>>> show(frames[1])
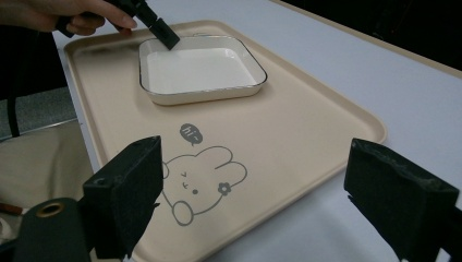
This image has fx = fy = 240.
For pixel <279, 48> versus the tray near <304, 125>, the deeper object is pixel <279, 48>.
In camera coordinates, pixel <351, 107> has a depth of 27.6 cm.
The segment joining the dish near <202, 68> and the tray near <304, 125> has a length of 16.7 cm.
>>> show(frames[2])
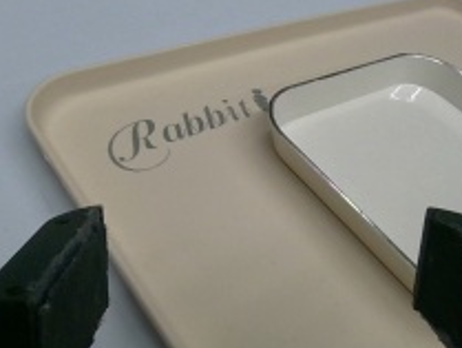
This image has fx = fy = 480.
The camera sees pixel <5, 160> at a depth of 22.1 cm.
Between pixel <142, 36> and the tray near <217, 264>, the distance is 18.1 cm.
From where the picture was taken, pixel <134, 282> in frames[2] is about 17.9 cm away.
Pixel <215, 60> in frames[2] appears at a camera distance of 29.9 cm.
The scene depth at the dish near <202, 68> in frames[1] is 33.7 cm.
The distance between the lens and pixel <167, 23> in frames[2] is 33.3 cm.
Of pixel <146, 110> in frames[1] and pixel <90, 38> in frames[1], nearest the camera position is pixel <146, 110> in frames[1].
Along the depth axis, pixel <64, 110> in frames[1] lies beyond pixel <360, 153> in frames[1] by 96.9 cm.
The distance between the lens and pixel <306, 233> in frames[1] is 17.6 cm.
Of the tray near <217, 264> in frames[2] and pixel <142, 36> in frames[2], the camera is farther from pixel <142, 36> in frames[2].
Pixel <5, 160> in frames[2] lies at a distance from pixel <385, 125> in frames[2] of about 20.9 cm.
